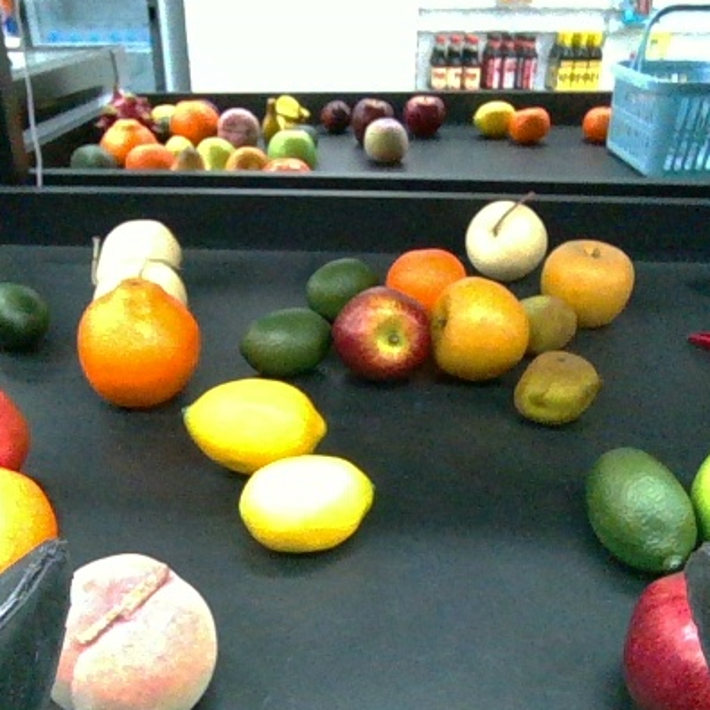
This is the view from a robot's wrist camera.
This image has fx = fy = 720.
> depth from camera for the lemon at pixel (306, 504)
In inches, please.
17.2 in
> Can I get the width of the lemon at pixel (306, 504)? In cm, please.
8.6 cm
